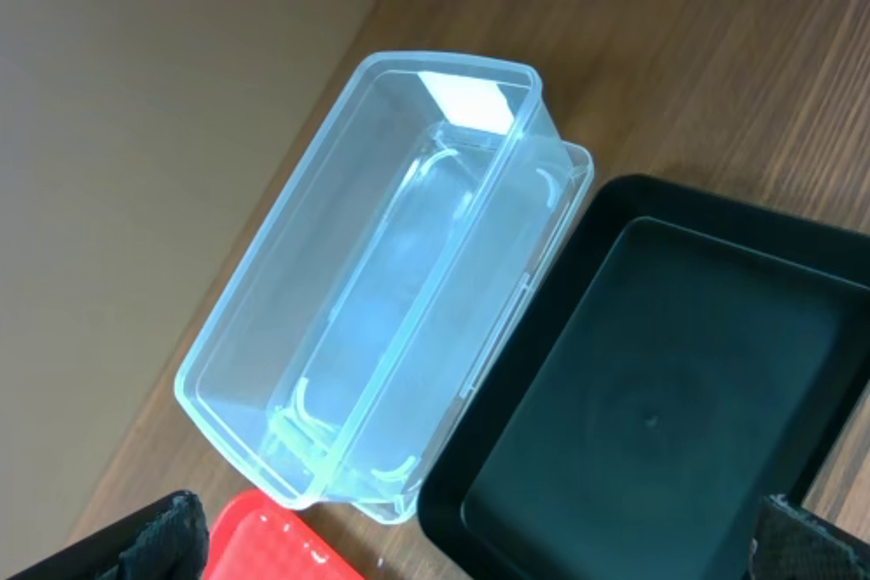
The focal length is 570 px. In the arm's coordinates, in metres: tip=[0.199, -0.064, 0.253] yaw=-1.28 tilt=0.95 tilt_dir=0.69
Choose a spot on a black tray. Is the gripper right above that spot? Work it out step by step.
Black tray: at (675, 402)
Spot straight below the gripper: (710, 550)
Gap right in the image ≈ -0.008 m
Gap up in the image ≈ 0.084 m
Image right, in the arm's axes = (cos(yaw), sin(yaw)) = (cos(-1.28), sin(-1.28)) = (0.287, -0.958)
Image up, in the arm's axes = (-sin(yaw), cos(yaw)) = (0.958, 0.287)
Move = gap right * image right + gap up * image up = -0.008 * (0.287, -0.958) + 0.084 * (0.958, 0.287) = (0.078, 0.032) m
Target = tip + move = (0.199, -0.064) + (0.078, 0.032) = (0.277, -0.032) m
Distance to move = sqrt(0.078^2 + 0.032^2) = 0.084 m
Lined up (within 0.02 m)? 0.084 >= 0.02, so no
